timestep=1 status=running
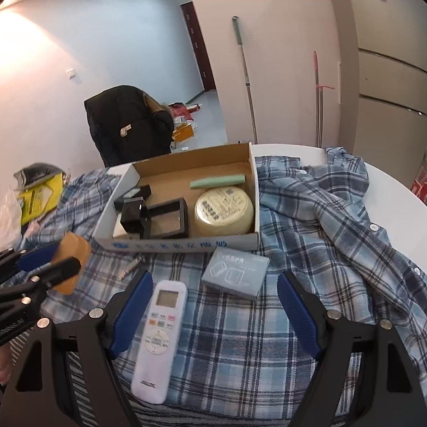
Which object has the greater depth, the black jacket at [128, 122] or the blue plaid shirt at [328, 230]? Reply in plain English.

Between the black jacket at [128, 122] and the blue plaid shirt at [328, 230], the object deeper in the scene is the black jacket.

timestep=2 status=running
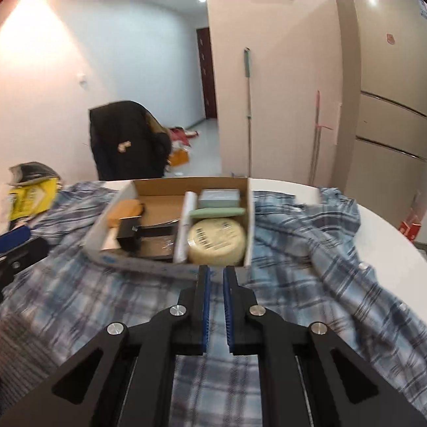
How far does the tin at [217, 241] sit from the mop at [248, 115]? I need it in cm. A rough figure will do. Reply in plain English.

A straight line from the mop at [248, 115] to the tin at [217, 241] would be 140 cm long.

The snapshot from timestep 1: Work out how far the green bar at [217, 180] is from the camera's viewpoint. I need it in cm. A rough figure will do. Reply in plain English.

The range from the camera to the green bar at [217, 180] is 25 cm.

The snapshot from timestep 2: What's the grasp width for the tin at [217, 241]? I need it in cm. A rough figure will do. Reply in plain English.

A gripper closing on the tin at [217, 241] needs an opening of about 7 cm.

